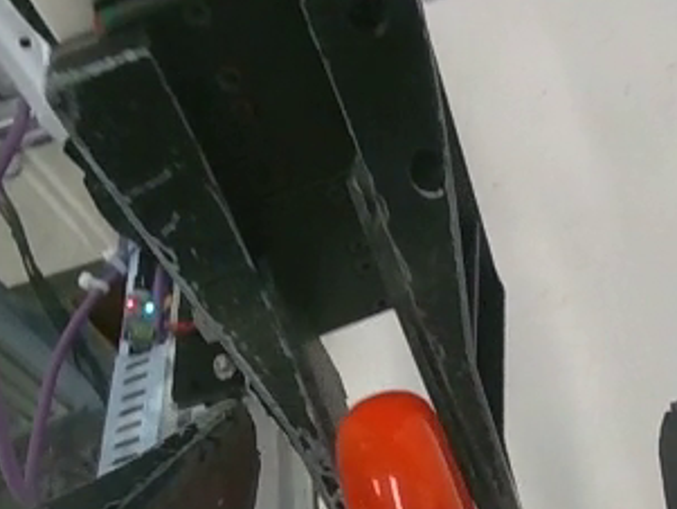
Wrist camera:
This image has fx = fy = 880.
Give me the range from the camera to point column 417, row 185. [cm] 18.0 centimeters.
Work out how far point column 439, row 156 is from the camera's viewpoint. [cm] 17.7 centimeters.
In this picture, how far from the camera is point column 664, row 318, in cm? 42.9 centimeters.
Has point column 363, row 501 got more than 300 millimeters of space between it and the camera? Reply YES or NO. NO.
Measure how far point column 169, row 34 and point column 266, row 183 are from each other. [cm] 3.9 centimeters.
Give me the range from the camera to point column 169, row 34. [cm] 17.8 centimeters.
